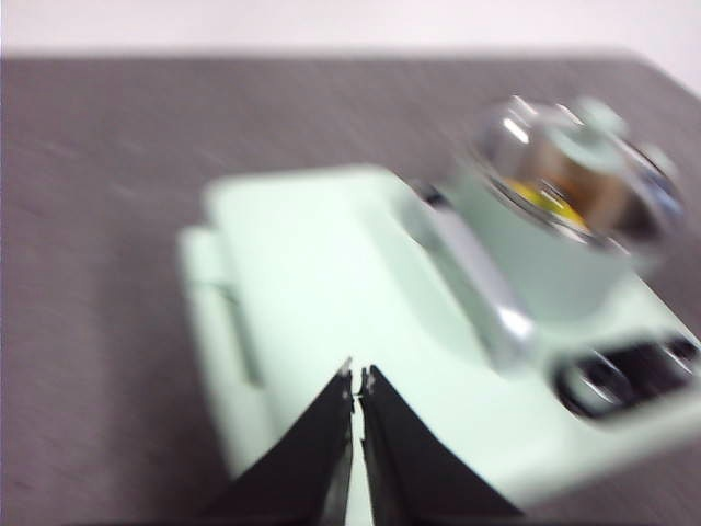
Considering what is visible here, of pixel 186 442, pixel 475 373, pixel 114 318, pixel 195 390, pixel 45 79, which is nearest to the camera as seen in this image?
pixel 475 373

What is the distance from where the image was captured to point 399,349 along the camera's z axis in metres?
0.299

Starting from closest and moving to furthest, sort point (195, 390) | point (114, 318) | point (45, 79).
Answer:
point (195, 390)
point (114, 318)
point (45, 79)

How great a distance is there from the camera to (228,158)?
1.765ft

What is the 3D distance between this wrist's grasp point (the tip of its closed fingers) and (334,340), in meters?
0.173

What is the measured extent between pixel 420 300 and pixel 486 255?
52mm

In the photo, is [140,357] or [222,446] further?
[140,357]

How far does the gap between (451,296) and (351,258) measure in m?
0.074

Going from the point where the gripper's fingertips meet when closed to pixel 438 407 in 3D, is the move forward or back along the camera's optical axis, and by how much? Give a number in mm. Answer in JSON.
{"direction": "forward", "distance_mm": 154}

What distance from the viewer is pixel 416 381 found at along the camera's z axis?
0.939ft

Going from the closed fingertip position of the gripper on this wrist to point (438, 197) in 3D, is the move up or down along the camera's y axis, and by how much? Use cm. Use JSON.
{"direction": "up", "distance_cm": 7.6}

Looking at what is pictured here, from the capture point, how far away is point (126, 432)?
323mm

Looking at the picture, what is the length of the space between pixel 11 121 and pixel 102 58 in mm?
160

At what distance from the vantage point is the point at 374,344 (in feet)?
0.979

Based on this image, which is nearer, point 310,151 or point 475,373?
point 475,373

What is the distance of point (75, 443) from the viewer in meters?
0.313

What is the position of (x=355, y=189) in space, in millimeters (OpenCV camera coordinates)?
(-3, -60, 399)

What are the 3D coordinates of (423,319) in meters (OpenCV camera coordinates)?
(0.041, 0.036, 0.319)

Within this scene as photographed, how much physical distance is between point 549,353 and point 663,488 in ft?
0.441

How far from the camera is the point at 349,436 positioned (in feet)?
0.387

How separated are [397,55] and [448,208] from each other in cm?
52.3

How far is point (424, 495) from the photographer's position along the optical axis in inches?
3.10

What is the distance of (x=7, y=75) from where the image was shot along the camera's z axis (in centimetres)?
56.2

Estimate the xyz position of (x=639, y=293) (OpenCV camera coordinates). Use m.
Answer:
(0.235, 0.025, 0.419)

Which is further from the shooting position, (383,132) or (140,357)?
(383,132)

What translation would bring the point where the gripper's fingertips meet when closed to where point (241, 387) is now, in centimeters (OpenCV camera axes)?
(-6.6, 3.9, 15.2)

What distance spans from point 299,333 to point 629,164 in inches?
11.40
